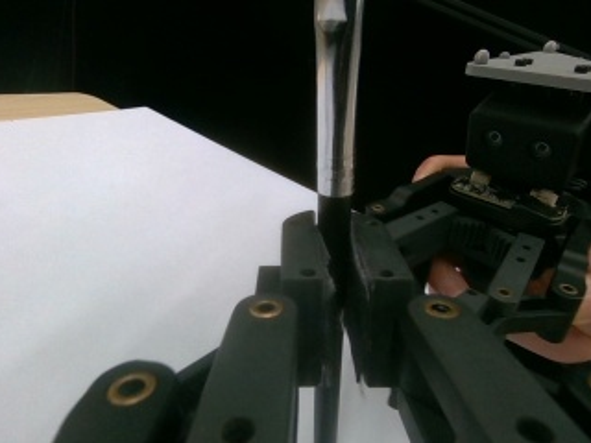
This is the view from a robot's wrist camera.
From the camera, how far is pixel (x=512, y=274)? Reply in plain English.
Answer: Maybe 0.144 meters.
From the camera, how far is pixel (x=558, y=316)? Reply in plain English.
Answer: Maybe 0.132 meters.
From the camera, how far is pixel (x=181, y=296)? Reply in plain English.
Answer: Maybe 0.265 meters.
From the camera, how far is pixel (x=381, y=298)? Reply in plain English.
Answer: Maybe 0.077 meters.
